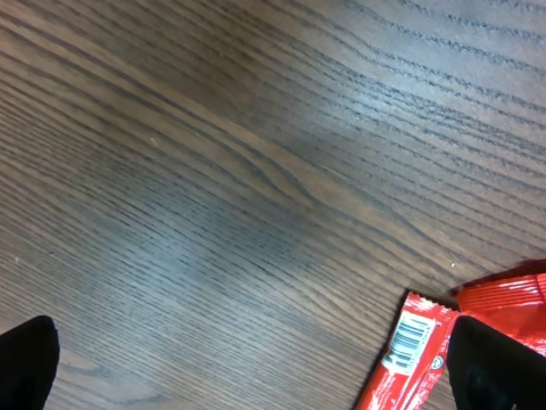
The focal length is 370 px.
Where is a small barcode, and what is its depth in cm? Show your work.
Position in the image: (413, 330)
Edge pixels: (393, 337), (423, 349)
Size in the image = √((423 − 393)² + (349 − 337)²) = 32 px
Physical size ≈ 1.7 cm
Depth = focal length × physical size ÷ size in the image = 370 × 1.7 ÷ 32 = 19.7 cm
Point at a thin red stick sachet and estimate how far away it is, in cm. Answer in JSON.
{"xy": [411, 366], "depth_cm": 19.1}
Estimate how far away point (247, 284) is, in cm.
18.5
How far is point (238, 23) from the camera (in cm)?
14.4
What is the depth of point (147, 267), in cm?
18.7
